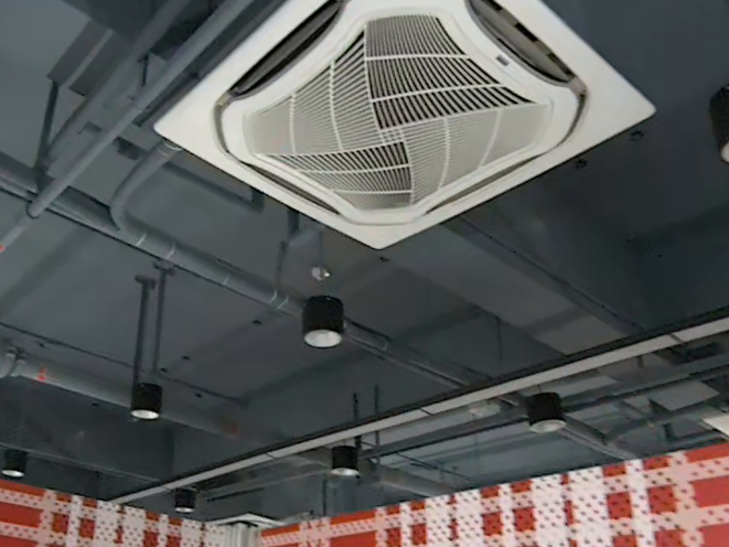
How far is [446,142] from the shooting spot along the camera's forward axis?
7.007ft

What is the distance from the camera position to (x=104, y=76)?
2.21 meters

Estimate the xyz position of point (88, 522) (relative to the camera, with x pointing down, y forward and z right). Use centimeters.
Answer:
(24.5, 73.1, -29.0)

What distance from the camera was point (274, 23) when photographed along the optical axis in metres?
1.73

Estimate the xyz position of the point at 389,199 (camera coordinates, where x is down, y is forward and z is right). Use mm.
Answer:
(-214, 2357, 57)

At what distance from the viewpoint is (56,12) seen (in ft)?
6.41

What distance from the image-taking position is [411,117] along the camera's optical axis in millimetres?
2038

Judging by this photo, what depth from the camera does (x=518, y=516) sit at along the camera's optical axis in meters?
0.65

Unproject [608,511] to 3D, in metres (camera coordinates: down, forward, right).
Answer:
(0.168, 0.600, 0.175)

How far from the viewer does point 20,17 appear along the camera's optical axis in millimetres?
1943

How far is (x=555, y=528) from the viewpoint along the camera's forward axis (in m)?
0.62

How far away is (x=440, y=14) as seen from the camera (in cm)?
173.0

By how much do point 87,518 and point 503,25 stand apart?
1454 mm
